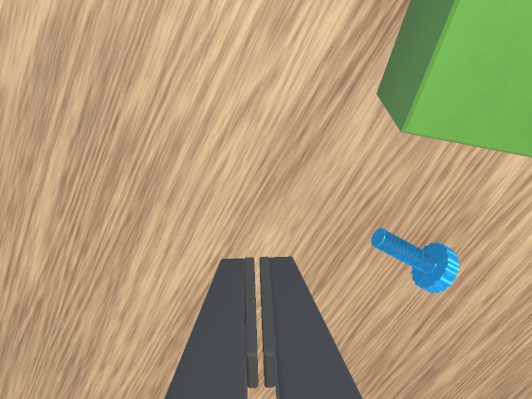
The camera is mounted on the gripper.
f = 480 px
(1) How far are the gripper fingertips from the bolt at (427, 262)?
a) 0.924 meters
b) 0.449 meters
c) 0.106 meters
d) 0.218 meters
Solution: c
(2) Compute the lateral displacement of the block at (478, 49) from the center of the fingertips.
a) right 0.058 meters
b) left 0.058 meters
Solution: a
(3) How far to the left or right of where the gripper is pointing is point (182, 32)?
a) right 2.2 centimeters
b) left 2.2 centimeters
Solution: b
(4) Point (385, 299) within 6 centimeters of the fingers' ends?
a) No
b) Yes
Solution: a
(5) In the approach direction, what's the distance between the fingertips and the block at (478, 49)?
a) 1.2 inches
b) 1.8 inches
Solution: b
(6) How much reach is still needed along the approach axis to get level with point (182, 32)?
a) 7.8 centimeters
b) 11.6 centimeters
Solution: a
